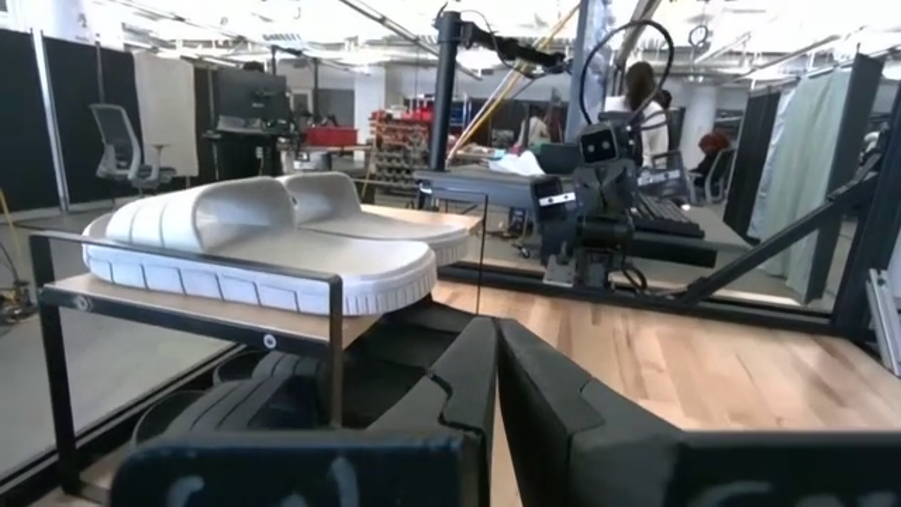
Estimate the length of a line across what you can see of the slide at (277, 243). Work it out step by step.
Real span ≈ 22.7 cm
Edges: (100, 217), (435, 267)
Apparent span = √((435 - 100)² + (267 - 217)²) = 339 px
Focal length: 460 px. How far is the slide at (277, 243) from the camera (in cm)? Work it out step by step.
Distance = focal length × real span / apparent span = 460 × 22.7 / 339 = 30.8 cm
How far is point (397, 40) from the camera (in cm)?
406.6
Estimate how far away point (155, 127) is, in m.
3.852
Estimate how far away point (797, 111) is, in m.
3.256
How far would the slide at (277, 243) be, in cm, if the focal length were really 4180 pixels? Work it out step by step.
Distance = focal length × real span / apparent span = 4180 × 22.7 / 339 = 279.9 cm
